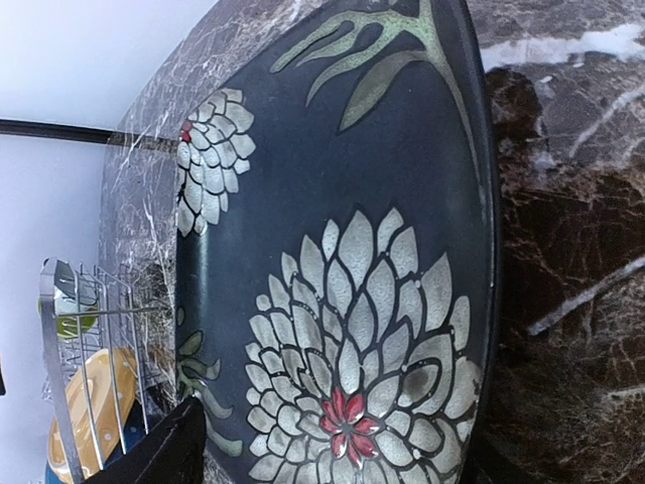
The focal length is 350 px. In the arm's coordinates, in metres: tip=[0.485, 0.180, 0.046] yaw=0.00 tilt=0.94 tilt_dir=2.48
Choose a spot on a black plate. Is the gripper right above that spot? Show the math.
Black plate: pixel (337, 219)
Where the gripper would land: (355, 402)
Gap right in the picture ~ -0.008 m
Gap up in the picture ~ 0.061 m
Picture right, in the arm's axes = (cos(yaw), sin(yaw)) = (cos(0.00), sin(0.00)) = (1.000, 0.000)
Picture up, in the arm's axes = (-sin(yaw), cos(yaw)) = (0.000, 1.000)
Move = gap right * picture right + gap up * picture up = -0.008 * (1.000, 0.000) + 0.061 * (0.000, 1.000) = (-0.008, 0.061) m
Goal = tip + move = (0.485, 0.180) + (-0.008, 0.061) = (0.477, 0.241) m
Length of the move = sqrt((-0.008)**2 + 0.061**2) = 0.062 m
Lined up (within 0.02 m)? 0.062 >= 0.02, so no
